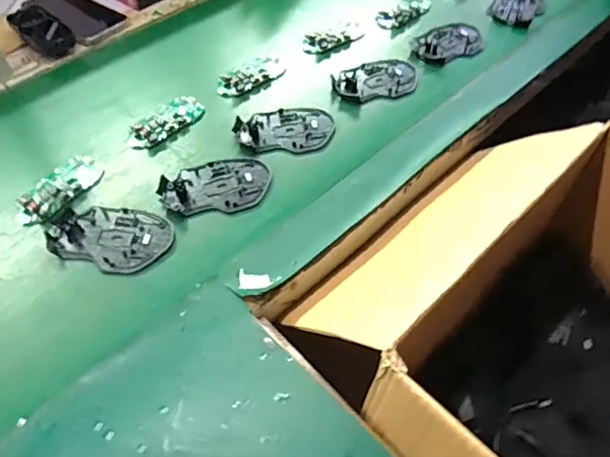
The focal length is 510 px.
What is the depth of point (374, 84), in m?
0.652
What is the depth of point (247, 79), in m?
0.647
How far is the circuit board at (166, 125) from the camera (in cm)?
59.9
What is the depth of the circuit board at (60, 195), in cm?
53.1
